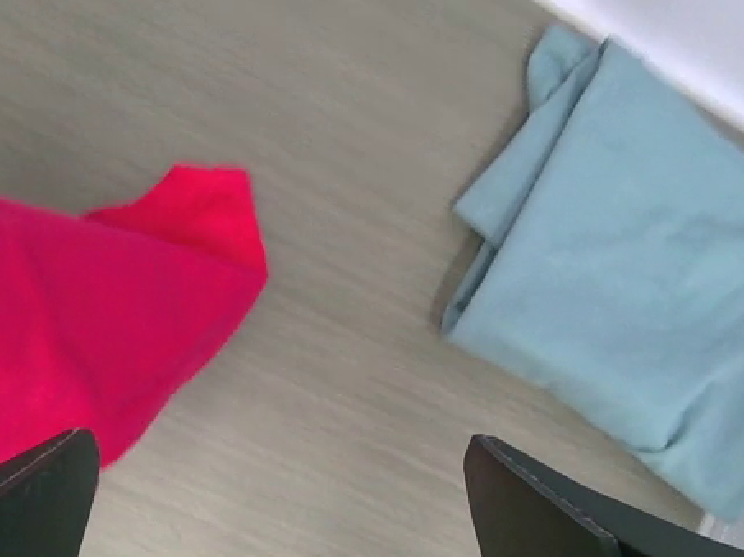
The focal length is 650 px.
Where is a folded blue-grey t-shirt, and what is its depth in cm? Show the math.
Pixel: (641, 255)
Edges: (559, 397), (730, 141)
Size in pixels = √((730 − 559)² + (397 − 141)²) = 308 px
Physical size ≈ 21.1 cm
Distance = focal length × physical size ÷ size in pixels = 650 × 21.1 ÷ 308 = 44.5 cm
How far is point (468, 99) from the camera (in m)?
0.434
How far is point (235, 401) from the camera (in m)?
0.409
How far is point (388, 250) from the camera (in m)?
0.425
